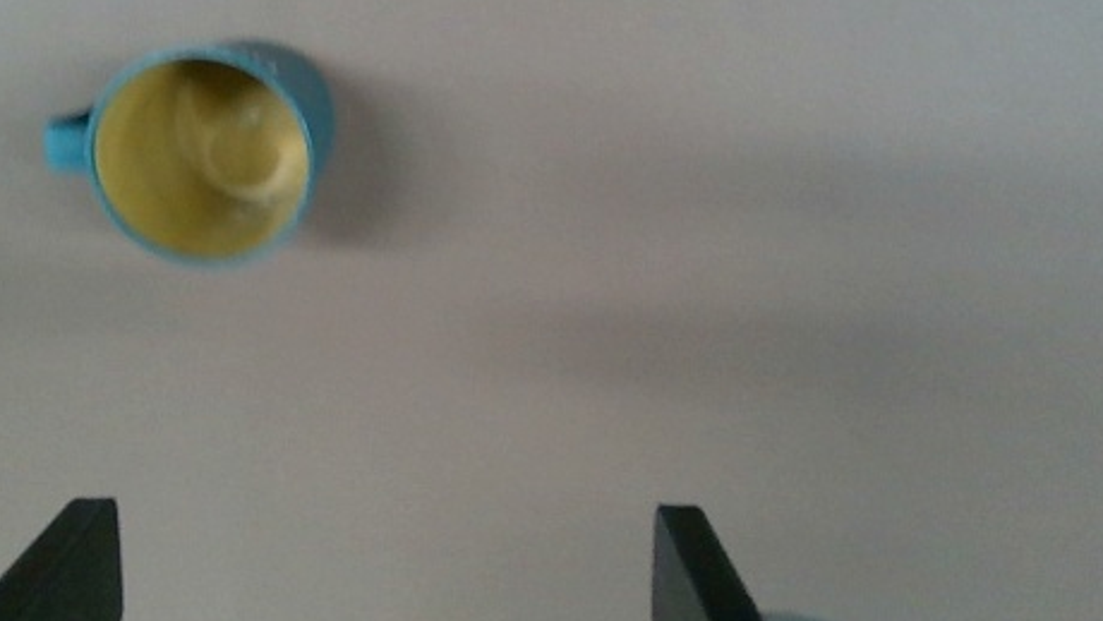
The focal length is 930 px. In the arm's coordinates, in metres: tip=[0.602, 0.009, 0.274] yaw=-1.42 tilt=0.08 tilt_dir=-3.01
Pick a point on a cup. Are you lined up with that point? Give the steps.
Cup: at (202, 147)
Spot straight below the gripper: (428, 198)
Offset right in the picture ≈ -0.105 m
Offset up in the picture ≈ 0.027 m
Picture right, in the arm's axes = (cos(yaw), sin(yaw)) = (cos(-1.42), sin(-1.42)) = (0.150, -0.989)
Picture up, in the arm's axes = (-sin(yaw), cos(yaw)) = (0.989, 0.150)
Move = offset right * picture right + offset up * picture up = -0.105 * (0.150, -0.989) + 0.027 * (0.989, 0.150) = (0.011, 0.108) m
Target = tip + move = (0.602, 0.009) + (0.011, 0.108) = (0.613, 0.117) m
Length of the move = sqrt(0.011^2 + 0.108^2) = 0.109 m
Lined up (within 0.02 m)? 0.109 >= 0.02, so no
